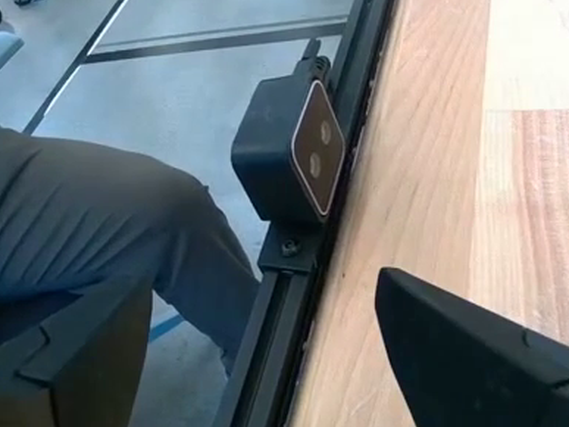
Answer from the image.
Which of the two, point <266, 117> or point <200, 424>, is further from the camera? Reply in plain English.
Point <200, 424> is further away.
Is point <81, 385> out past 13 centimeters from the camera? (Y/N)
N.
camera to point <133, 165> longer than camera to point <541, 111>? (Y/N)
Y.
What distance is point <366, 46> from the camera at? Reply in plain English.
The camera is 27.6 centimeters from point <366, 46>.
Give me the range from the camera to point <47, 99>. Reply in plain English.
That's 200.2 centimeters.
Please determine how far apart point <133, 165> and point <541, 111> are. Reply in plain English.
approx 51.8 centimeters
